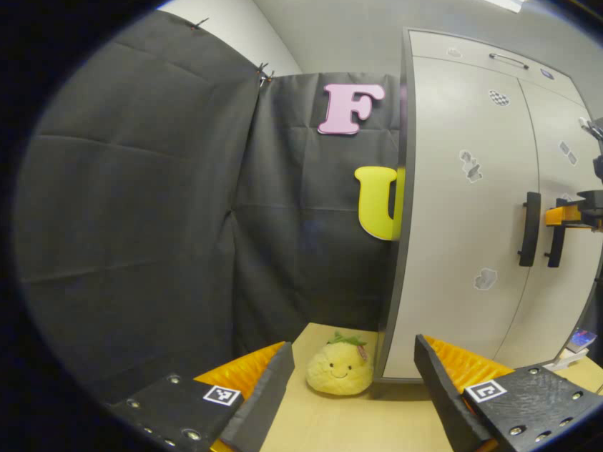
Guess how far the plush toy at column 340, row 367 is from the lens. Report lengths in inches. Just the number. 18.8
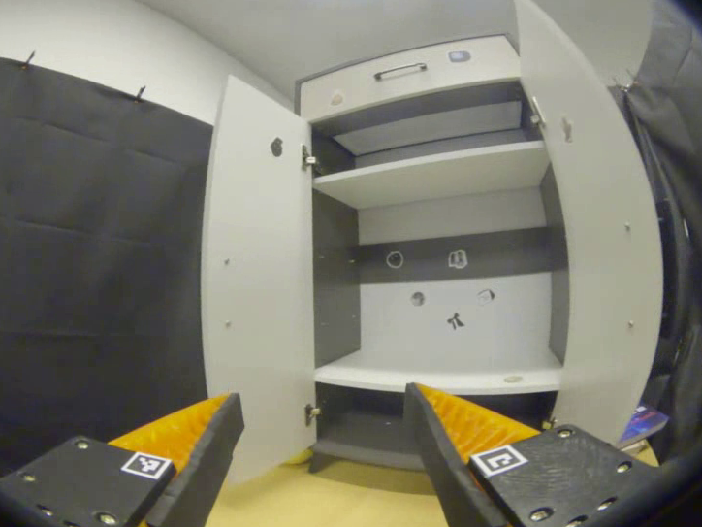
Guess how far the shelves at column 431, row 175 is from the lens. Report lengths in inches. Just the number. 23.2
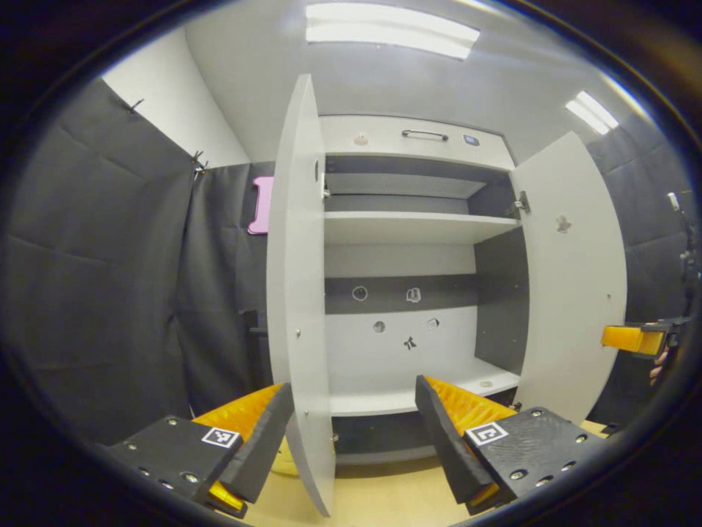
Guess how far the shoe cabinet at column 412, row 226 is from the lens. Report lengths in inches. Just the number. 20.7
